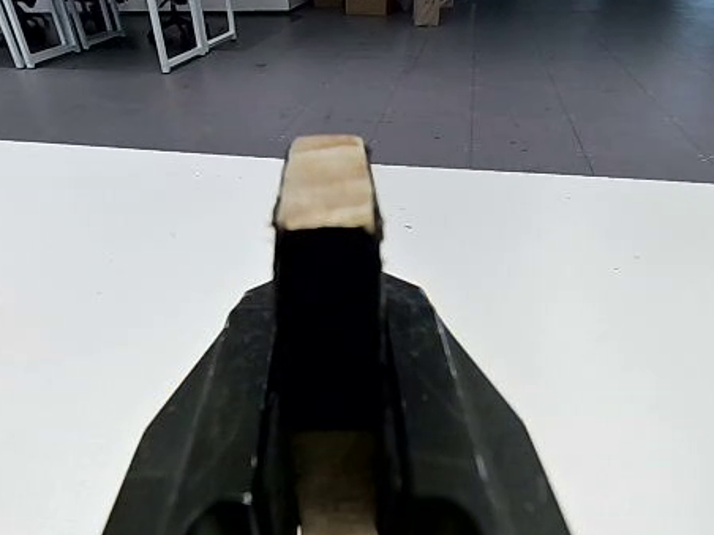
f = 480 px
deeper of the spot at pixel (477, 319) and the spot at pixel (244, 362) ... spot at pixel (477, 319)
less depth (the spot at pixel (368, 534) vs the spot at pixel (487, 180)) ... spot at pixel (368, 534)
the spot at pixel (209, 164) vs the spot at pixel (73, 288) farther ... spot at pixel (209, 164)
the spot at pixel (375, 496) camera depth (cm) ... 7.4
